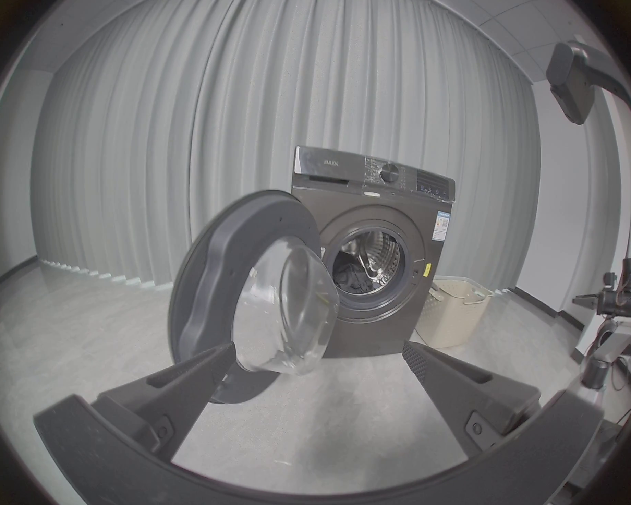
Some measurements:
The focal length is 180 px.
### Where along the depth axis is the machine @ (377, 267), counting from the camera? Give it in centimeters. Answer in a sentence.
The depth of the machine @ (377, 267) is 92.3 cm.

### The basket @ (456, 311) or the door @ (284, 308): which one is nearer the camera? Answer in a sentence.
Checking the basket @ (456, 311) against the door @ (284, 308), the one with less depth is the door.

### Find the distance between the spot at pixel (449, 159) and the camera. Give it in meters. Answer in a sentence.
In this image, the depth of the spot at pixel (449, 159) is roughly 1.013 m.

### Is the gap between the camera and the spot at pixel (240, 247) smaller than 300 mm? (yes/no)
yes

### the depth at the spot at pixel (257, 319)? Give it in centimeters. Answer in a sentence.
The camera is separated from the spot at pixel (257, 319) by 24.7 cm.

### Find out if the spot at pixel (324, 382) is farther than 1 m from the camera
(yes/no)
no

